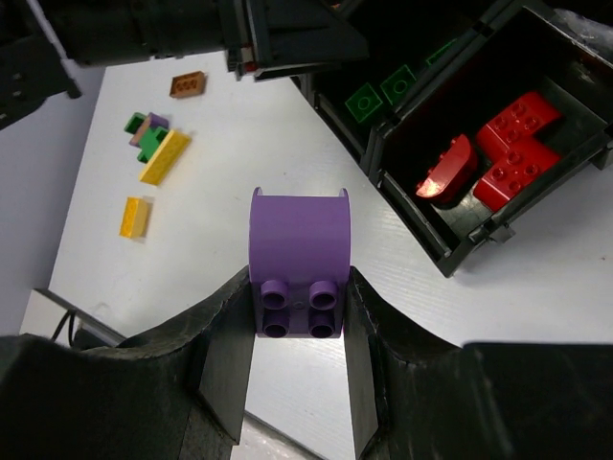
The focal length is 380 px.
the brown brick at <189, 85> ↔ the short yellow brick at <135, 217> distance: 214 mm
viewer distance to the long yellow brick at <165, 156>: 554 mm
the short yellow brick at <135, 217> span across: 39 mm
